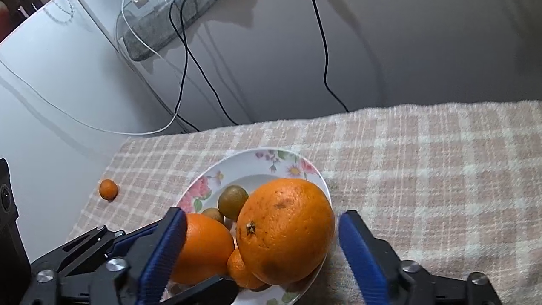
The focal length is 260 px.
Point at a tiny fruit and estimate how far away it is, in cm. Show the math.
Location: (231, 199)
Endpoints: (224, 215), (239, 186)
Size in the image = sqrt((239 - 224)^2 + (215 - 186)^2) = 33 px
Physical size: about 3.3 cm
Distance = focal length * physical size / size in the image = 260 * 3.3 / 33 = 26.0 cm
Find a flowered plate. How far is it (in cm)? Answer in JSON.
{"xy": [248, 169], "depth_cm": 28.0}
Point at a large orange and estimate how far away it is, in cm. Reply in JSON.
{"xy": [285, 221], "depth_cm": 14.6}
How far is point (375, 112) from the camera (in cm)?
27.9
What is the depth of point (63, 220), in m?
0.436
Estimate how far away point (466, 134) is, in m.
0.200
